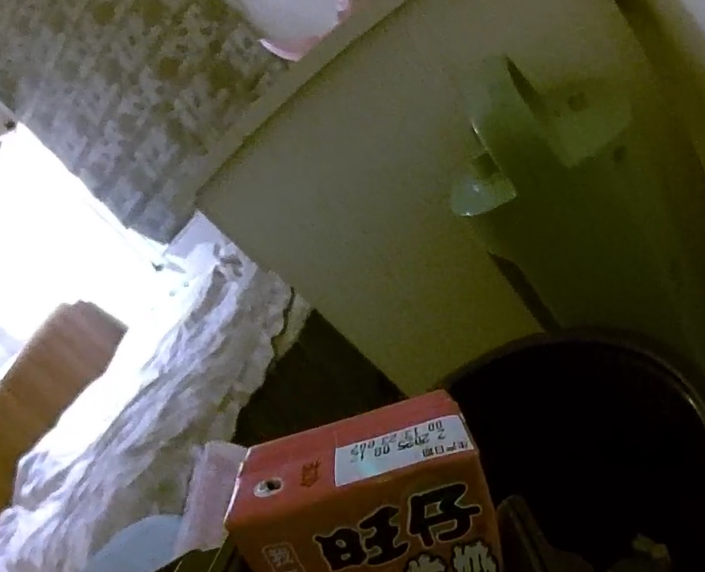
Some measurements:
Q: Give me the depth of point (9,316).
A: 8.1 feet
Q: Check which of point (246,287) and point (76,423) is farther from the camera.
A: Point (76,423)
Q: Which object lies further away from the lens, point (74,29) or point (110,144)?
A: Point (110,144)
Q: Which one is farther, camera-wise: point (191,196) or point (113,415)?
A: Point (113,415)
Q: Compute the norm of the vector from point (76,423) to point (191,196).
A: 6.3 feet
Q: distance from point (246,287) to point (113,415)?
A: 3.5 feet
